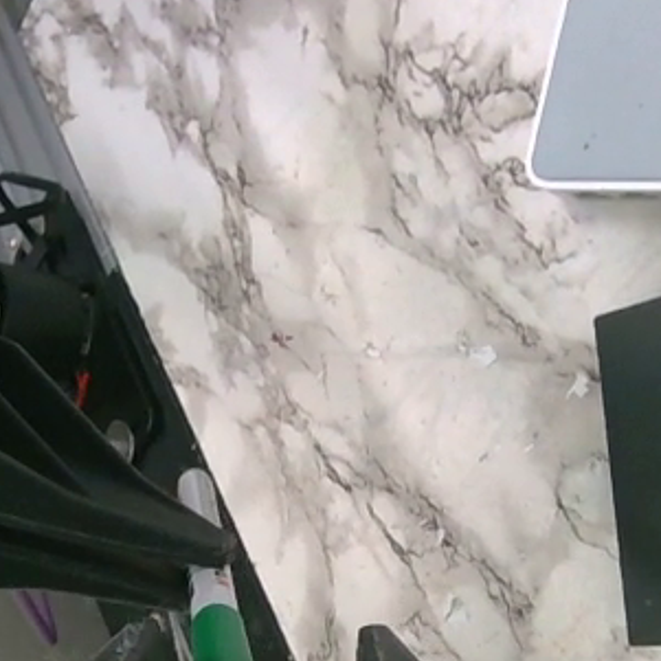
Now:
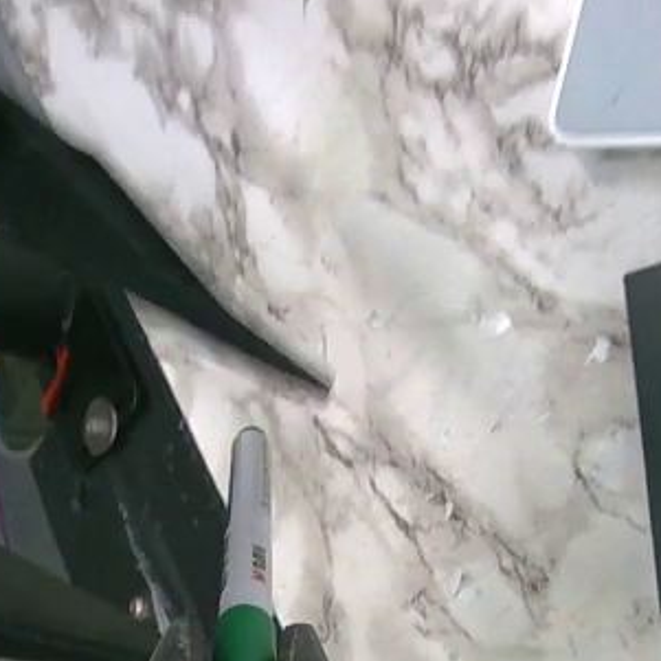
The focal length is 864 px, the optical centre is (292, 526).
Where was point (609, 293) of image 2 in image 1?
[586, 330]
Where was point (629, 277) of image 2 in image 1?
[598, 320]
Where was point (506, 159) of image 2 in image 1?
[491, 195]
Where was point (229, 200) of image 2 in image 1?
[235, 230]
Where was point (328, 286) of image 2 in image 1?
[327, 316]
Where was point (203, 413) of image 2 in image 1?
[213, 436]
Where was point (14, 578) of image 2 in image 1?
moved
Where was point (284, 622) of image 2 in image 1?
[289, 639]
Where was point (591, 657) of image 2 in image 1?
out of view
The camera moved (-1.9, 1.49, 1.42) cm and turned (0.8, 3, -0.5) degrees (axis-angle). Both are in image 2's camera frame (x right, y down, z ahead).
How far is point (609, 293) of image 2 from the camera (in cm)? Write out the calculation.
Same point in image 1: (586, 330)
Lens distortion: small
With the camera's turn undone = (586, 330) rotated by (-0.8, -3, 0.5) degrees = (537, 348)
Disparity in x = 537 - 609 = -72 px
Pixels from centre = 537 - 292 = 245 px
Depth = (focal length × move right - pixels from centre × move ahead) / disparity = (864 × (-1.9) - 245 × 1.42) / (-72) = (-1641.6 - 347.9) / (-72) = -1989.5 / (-72) = 27.6 cm
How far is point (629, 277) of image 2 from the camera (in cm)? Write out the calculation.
Same point in image 1: (598, 320)
Lens distortion: small
With the camera's turn undone = (598, 320) rotated by (-0.8, -3, 0.5) degrees = (549, 338)
Disparity in x = 549 - 629 = -80 px
Pixels from centre = 549 - 292 = 257 px
Depth = (focal length × move right - pixels from centre × move ahead) / disparity = (864 × (-1.9) - 257 × 1.42) / (-80) = (-1641.6 - 364.94) / (-80) = -2006.54 / (-80) = 25.1 cm
